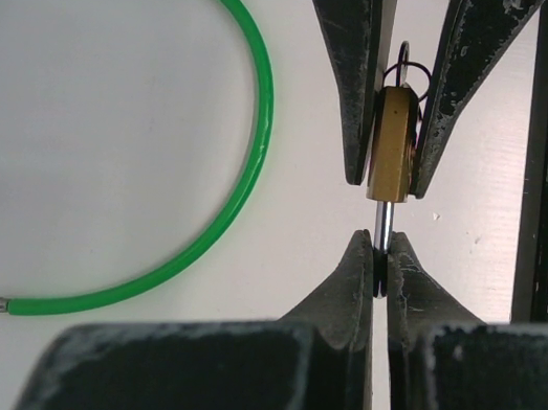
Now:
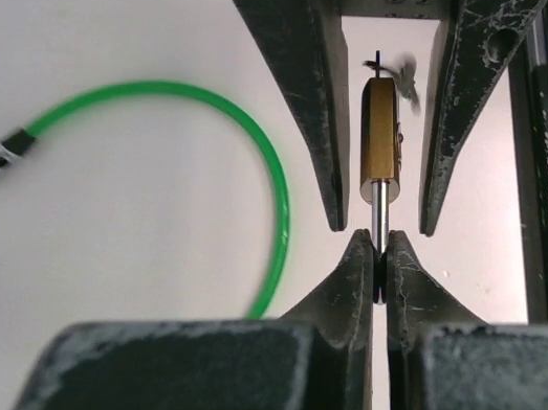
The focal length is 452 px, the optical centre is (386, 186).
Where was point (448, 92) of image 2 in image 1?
moved
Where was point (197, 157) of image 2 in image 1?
[172, 39]
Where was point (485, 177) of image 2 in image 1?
[495, 118]
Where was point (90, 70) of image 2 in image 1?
out of view
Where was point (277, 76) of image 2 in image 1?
moved
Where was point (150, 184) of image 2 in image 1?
[111, 61]
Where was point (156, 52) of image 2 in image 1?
out of view
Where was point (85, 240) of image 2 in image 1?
[25, 112]
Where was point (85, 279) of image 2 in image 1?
[20, 158]
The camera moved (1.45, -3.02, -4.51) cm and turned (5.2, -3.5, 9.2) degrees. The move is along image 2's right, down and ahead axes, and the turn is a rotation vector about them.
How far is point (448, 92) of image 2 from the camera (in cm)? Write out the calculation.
Match in image 1: it moved, so can't triangulate
Depth by eye: about 12.1 cm
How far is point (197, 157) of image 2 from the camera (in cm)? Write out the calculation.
Match in image 1: (172, 39)
Lens distortion: small
Without the rotation = (172, 39) rotated by (-5.2, 3.5, -9.2) degrees = (193, 118)
Parallax in y = 118 - 157 = -39 px
Pixels from centre = 118 - 186 = -68 px
Depth = (focal length * move down - pixels from centre * move ahead) / parallax = (452 * (-3.02) - (-68) * (-4.51)) / (-39) = (-1365.04 - 306.68) / (-39) = -1671.72 / (-39) = 42.9 cm
